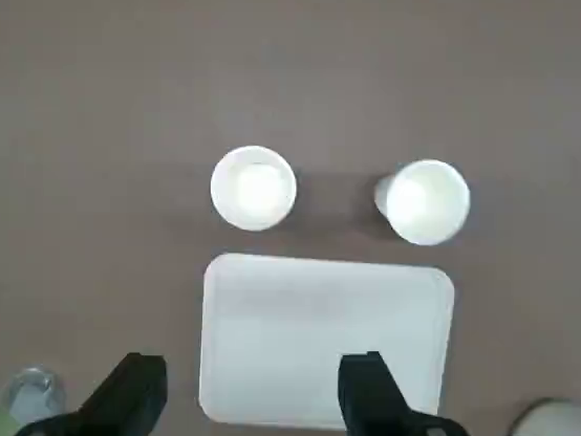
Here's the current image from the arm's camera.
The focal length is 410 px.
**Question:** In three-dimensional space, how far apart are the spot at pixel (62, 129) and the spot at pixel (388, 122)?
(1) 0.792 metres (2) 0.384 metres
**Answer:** 2

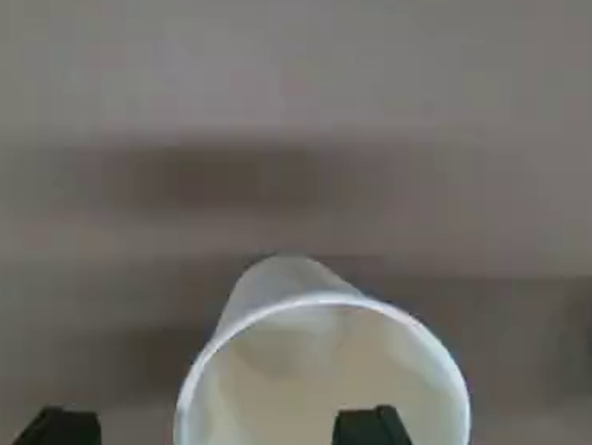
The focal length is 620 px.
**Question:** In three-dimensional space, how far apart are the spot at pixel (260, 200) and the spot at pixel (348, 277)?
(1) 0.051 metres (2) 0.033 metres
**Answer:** 1

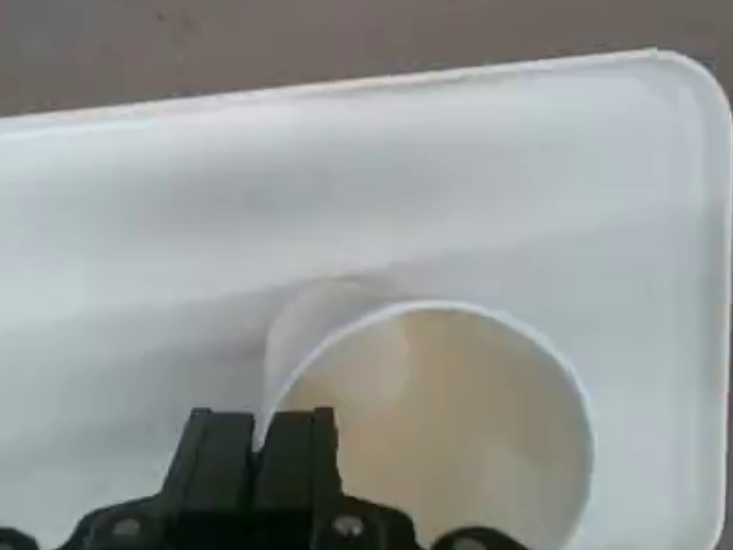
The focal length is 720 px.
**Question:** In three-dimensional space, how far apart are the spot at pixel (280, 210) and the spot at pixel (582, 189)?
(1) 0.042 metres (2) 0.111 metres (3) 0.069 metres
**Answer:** 2

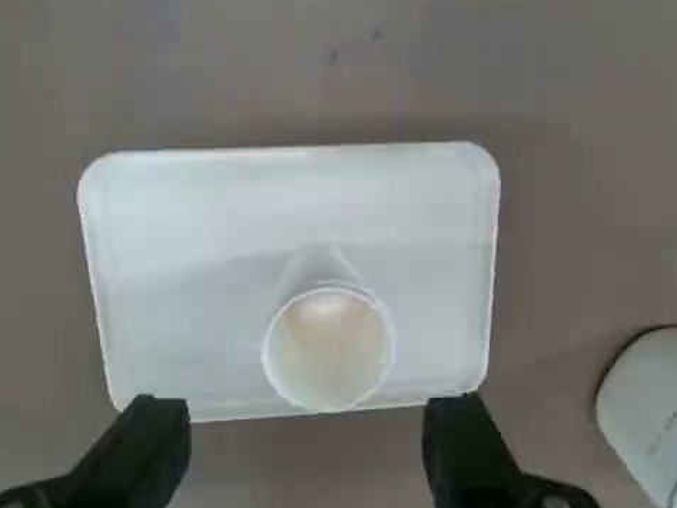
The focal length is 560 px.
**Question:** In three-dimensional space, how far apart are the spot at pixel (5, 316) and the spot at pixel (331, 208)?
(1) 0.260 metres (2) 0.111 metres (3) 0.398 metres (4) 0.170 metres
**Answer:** 1

